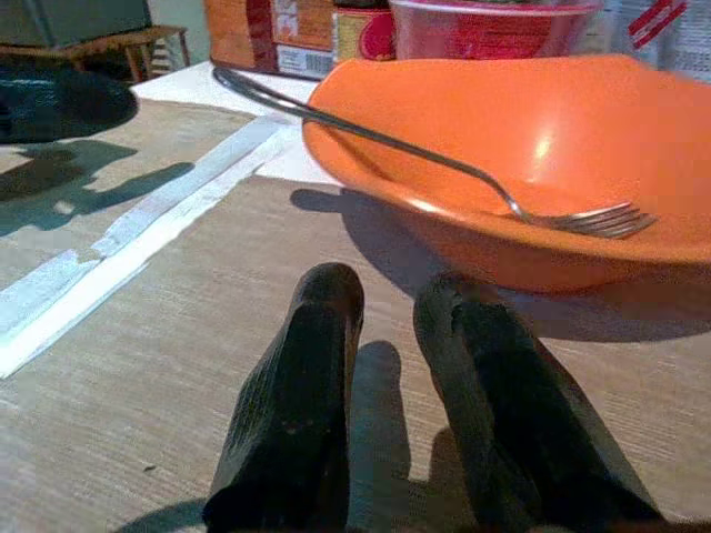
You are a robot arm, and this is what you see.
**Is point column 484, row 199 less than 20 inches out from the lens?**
Yes.

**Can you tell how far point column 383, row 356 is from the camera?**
About 5.6 inches.

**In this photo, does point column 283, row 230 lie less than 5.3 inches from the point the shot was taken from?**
No.

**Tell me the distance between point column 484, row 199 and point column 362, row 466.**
About 5.6 inches.

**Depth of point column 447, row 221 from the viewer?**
About 4.3 inches.

